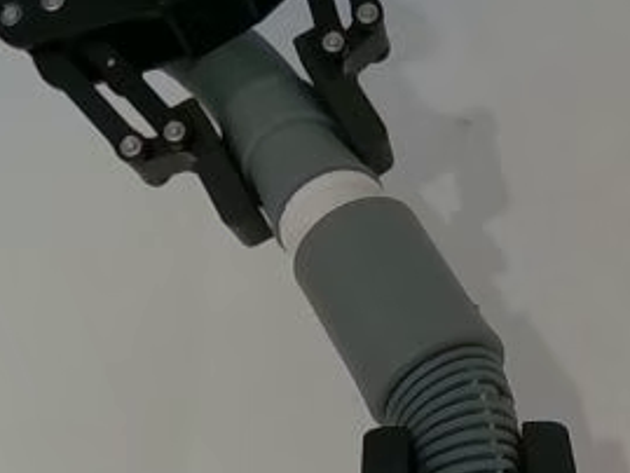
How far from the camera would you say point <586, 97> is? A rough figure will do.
40 centimeters
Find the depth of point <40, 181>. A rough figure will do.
46 centimeters
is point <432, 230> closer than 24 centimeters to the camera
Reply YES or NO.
NO
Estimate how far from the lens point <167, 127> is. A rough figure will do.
22 centimeters
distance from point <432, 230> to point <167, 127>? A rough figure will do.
17 centimeters
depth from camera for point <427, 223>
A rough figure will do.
37 centimeters
